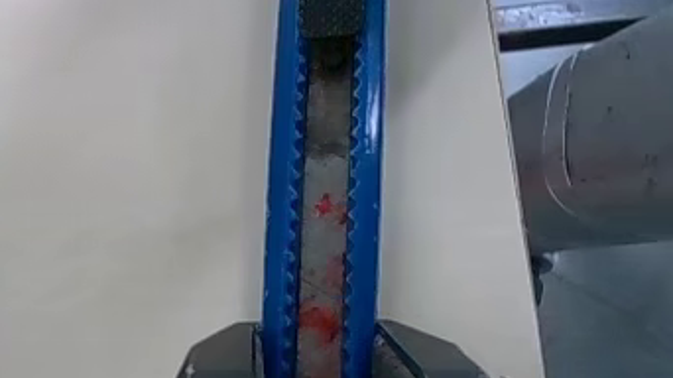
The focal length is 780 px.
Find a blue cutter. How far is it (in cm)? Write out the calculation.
Pixel: (327, 178)
Edges: (269, 186), (379, 191)
Span in pixels = sqrt((379 - 269)^2 + (191 - 186)^2) = 110 px
Actual span: about 1.4 cm
Distance = focal length * actual span / span in pixels = 780 * 1.4 / 110 = 9.9 cm
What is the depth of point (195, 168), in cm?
12.0
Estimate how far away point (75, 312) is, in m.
0.117
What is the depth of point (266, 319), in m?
0.097
